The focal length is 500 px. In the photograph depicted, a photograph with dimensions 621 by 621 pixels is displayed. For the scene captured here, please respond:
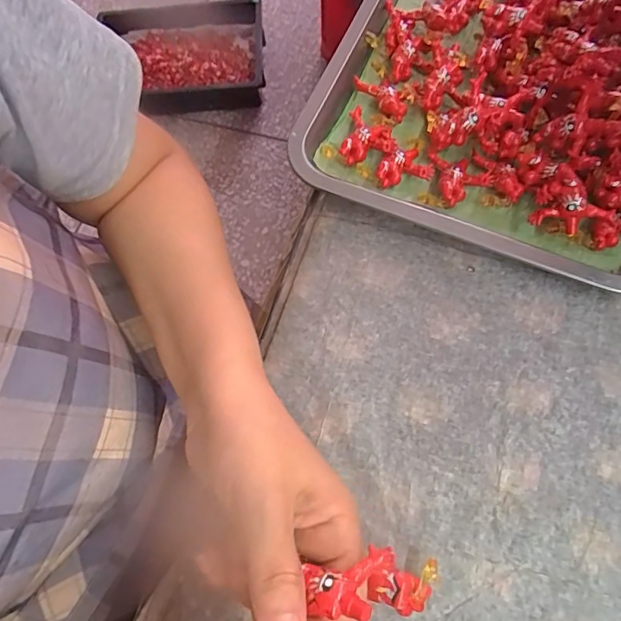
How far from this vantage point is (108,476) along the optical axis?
278mm

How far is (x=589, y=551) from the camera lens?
25.6 cm

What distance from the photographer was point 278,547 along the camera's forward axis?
0.633 feet

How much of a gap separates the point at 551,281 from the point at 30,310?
11.36 inches

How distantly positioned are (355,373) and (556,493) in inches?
5.23

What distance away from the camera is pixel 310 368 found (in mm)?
309

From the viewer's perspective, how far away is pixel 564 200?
0.294m

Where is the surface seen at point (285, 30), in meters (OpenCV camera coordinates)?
(-0.066, -0.820, 1.463)

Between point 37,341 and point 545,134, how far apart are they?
0.316m

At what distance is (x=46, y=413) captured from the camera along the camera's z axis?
0.238m

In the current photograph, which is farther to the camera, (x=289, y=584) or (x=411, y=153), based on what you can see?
(x=411, y=153)

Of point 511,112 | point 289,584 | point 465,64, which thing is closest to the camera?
point 289,584

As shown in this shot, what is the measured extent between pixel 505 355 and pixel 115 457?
0.231 m

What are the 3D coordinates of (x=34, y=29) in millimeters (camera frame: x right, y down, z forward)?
(-125, -129, 241)

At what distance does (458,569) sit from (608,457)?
0.106 m

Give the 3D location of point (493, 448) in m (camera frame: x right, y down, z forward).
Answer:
(0.107, 0.080, 0.280)

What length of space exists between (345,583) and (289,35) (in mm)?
1534

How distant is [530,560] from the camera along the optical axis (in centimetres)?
25.9

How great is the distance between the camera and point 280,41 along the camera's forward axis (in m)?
1.404

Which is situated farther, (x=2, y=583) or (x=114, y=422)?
(x=114, y=422)

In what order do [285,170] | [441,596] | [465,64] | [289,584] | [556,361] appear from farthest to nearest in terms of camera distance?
[285,170], [465,64], [556,361], [441,596], [289,584]

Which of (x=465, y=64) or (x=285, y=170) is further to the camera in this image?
(x=285, y=170)

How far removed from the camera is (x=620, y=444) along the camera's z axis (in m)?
0.271
